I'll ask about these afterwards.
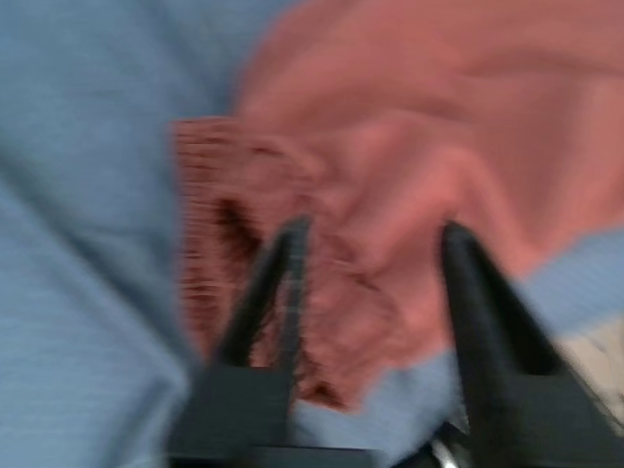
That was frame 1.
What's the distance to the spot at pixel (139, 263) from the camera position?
22.3 centimeters
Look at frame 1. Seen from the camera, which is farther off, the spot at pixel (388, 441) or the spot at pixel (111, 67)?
The spot at pixel (388, 441)
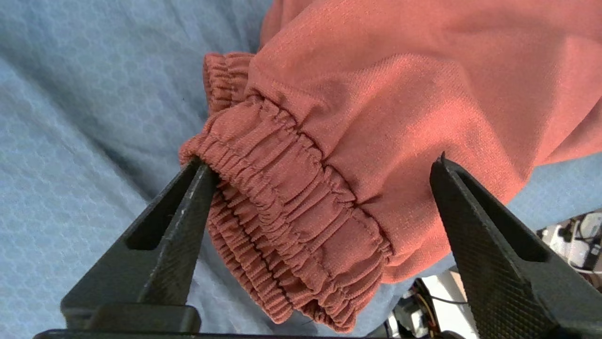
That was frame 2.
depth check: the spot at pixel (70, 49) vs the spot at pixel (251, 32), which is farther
The spot at pixel (251, 32)
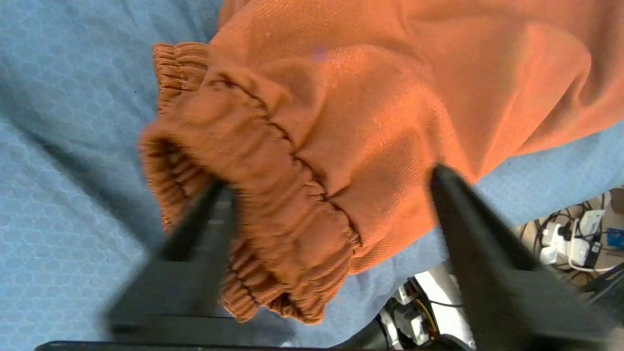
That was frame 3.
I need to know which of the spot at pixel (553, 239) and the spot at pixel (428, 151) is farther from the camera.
The spot at pixel (553, 239)
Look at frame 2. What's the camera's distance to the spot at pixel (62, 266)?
15.0 centimeters
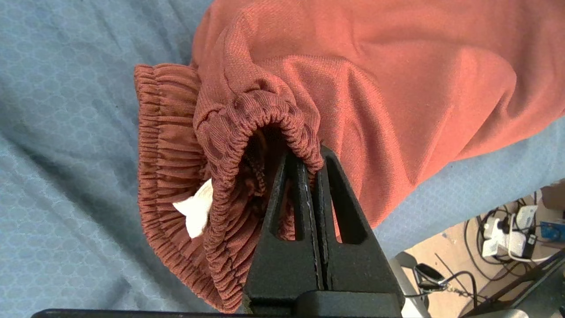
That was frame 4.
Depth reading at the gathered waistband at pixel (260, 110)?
9.5 centimeters
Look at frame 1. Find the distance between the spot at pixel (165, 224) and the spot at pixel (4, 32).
10.7 centimeters
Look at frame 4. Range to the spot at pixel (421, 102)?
17.6 centimeters
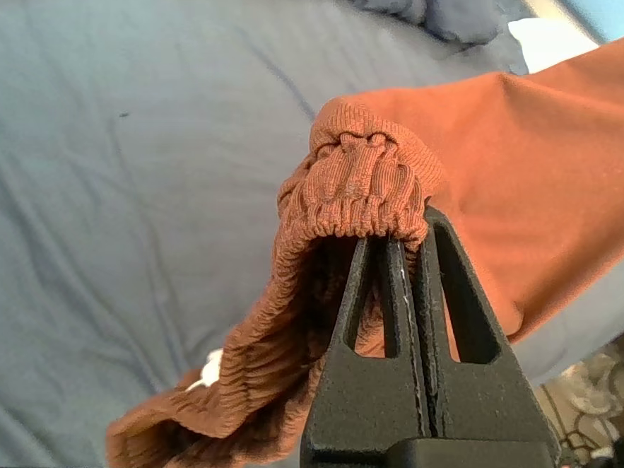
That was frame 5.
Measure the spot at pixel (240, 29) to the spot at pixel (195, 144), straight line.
31.8 centimeters
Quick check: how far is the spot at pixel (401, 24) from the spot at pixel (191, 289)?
91.1 centimeters
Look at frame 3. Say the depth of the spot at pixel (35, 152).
14.9 centimeters
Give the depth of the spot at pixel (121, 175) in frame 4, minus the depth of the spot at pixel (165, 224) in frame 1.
-5.8 centimeters
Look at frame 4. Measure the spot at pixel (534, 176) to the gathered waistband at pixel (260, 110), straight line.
38.8 centimeters
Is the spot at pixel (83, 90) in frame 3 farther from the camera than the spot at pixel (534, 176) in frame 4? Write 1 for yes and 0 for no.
0
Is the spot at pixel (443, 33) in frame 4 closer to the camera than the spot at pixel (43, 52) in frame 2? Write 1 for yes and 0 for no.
0
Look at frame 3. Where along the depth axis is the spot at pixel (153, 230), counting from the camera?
17.5 centimeters
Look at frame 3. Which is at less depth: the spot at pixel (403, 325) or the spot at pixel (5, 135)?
The spot at pixel (5, 135)
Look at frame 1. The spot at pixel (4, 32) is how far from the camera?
21.0 centimeters
